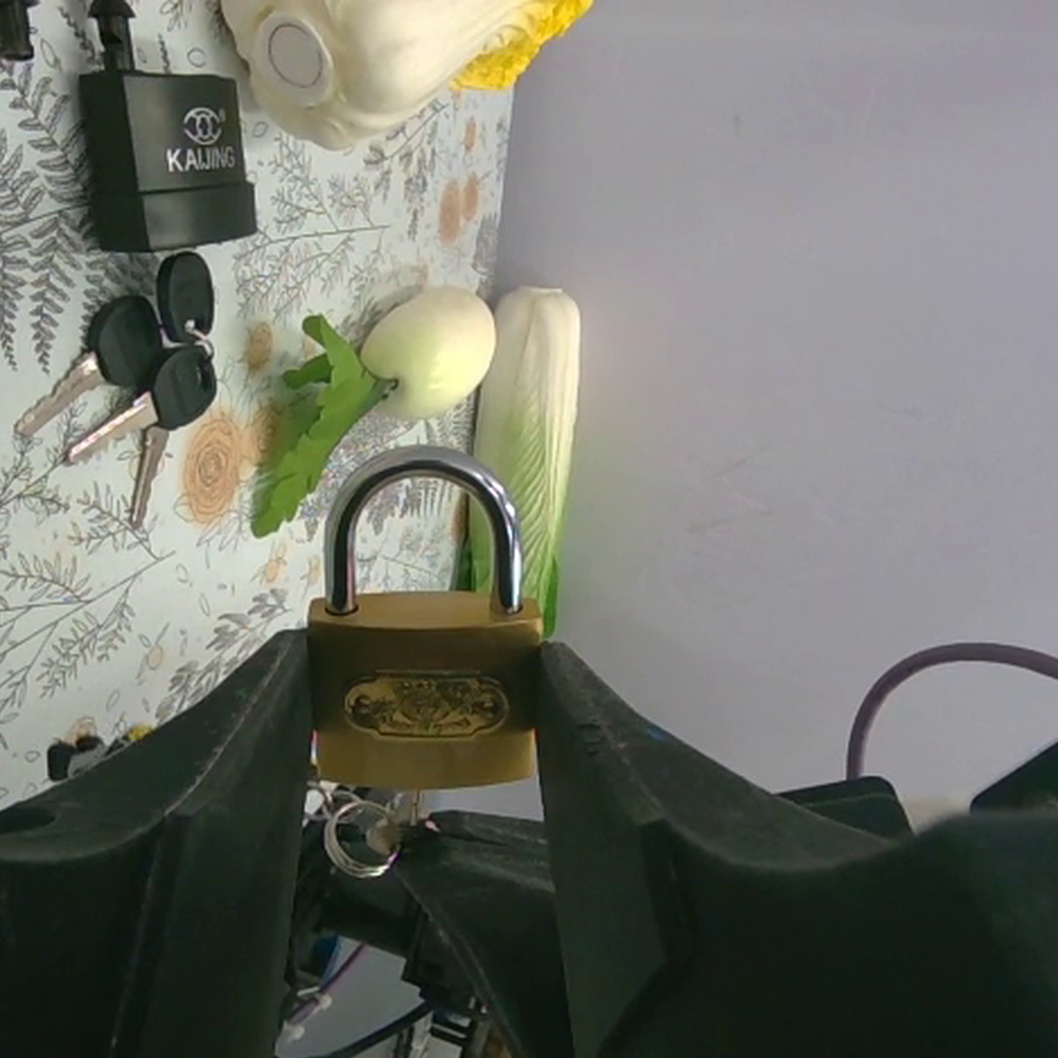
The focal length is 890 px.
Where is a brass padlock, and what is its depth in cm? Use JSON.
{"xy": [420, 675], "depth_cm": 13.7}
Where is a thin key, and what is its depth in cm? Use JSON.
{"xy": [125, 348], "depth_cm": 28.0}
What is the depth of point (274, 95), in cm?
30.6
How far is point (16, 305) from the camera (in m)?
0.242
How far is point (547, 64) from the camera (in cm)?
63.8
